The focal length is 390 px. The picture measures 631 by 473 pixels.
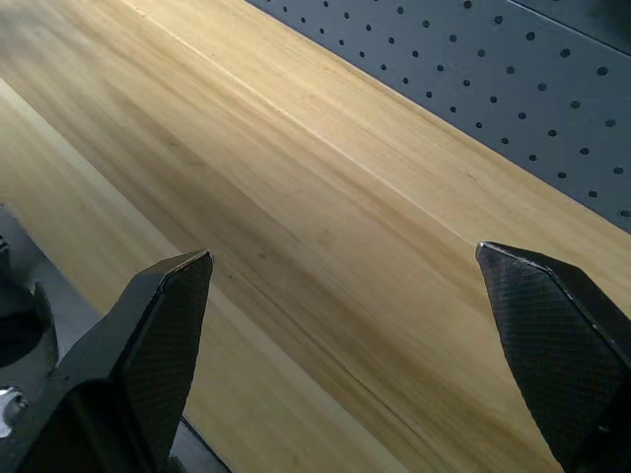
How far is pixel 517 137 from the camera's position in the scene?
0.30 m

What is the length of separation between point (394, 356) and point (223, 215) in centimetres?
13.5

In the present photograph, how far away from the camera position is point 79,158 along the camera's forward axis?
0.27 meters

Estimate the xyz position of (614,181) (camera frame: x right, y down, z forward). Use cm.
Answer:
(22.3, -3.9, 27.8)

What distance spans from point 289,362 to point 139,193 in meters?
0.15

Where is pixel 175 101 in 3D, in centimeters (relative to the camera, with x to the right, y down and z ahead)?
(-10.9, -10.9, 31.3)

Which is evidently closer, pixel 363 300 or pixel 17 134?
pixel 363 300

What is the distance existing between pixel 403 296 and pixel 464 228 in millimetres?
76

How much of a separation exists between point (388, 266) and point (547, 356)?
16.3cm

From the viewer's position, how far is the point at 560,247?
262 mm

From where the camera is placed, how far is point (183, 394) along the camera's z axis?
0.08 m

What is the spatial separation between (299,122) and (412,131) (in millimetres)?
94

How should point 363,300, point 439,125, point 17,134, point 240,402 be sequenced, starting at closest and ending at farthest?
point 240,402, point 363,300, point 17,134, point 439,125

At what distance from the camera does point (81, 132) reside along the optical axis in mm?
284

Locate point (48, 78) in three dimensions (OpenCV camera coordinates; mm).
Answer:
(-215, -130, 316)

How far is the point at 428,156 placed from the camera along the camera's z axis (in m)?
0.30

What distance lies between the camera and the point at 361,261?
0.24 meters

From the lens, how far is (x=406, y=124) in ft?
1.07

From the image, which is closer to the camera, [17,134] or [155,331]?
[155,331]

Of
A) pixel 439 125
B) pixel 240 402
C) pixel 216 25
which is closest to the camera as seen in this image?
pixel 240 402

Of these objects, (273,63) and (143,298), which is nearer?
(143,298)

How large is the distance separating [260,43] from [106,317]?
370 mm

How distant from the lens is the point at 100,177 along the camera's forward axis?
26.1cm
